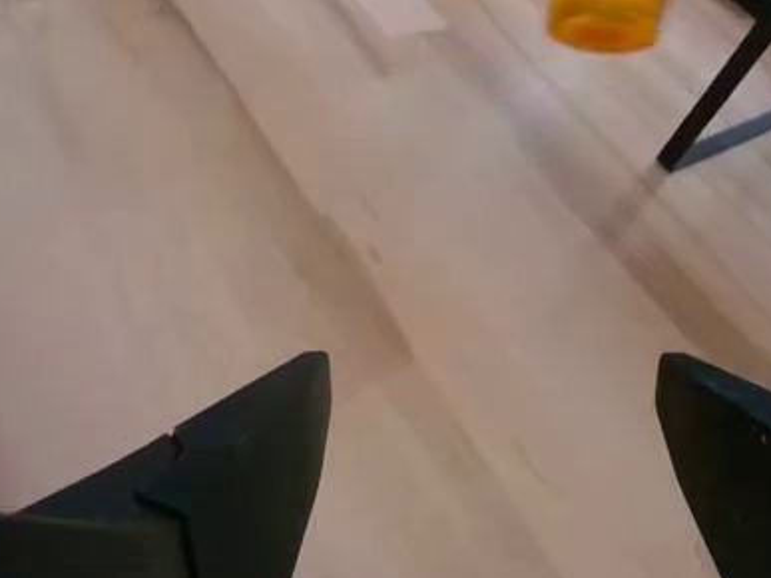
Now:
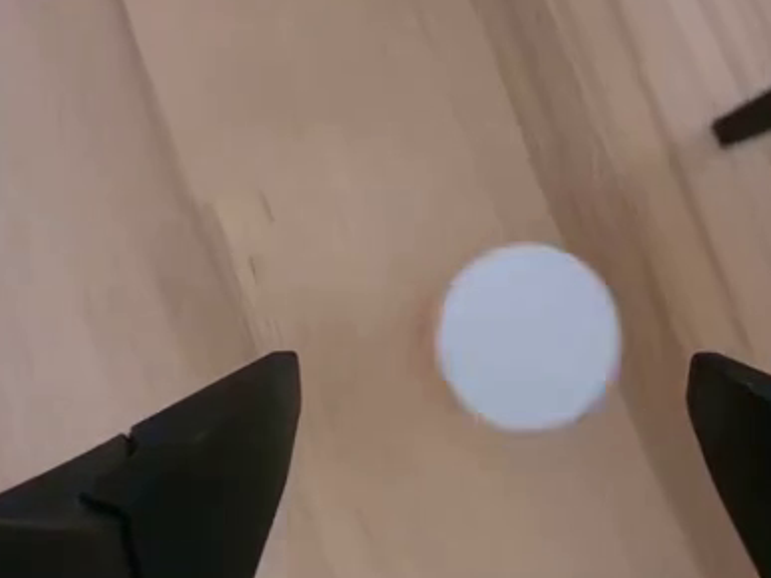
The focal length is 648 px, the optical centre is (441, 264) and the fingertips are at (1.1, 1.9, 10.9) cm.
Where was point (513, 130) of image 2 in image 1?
[534, 170]
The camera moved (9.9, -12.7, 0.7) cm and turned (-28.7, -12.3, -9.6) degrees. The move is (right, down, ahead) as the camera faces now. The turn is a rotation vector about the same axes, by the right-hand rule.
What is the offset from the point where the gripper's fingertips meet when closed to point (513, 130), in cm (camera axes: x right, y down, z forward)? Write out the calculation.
In image 1: (534, 170)
Lens distortion: small
Without the rotation = (534, 170) rotated by (28.7, 12.3, 9.6) degrees = (780, -206)
Shift in y = -206 - 130 = -336 px
Pixels from centre = -206 - 264 = -470 px
Depth = (focal length * move down - pixels from centre * move ahead) / shift = (648 * (-12.7) - (-470) * 0.7) / (-336) = (-8229.6 - (-329)) / (-336) = -7900.6 / (-336) = 23.5 cm
Right of the camera = (x - centre x) * depth / focal length = (513 - 441) * 23.5 / 648 = 2.6 cm
Down from the camera = (y - centre y) * depth / focal length = (130 - 264) * 23.5 / 648 = -4.9 cm
From the fingertips = (right, down, depth) - fingertips = (2.6, -4.9, 23.5) - (1.1, 1.9, 10.9) = (1.5, -6.8, 12.6) cm
Would the fingertips close on that exact spot? no
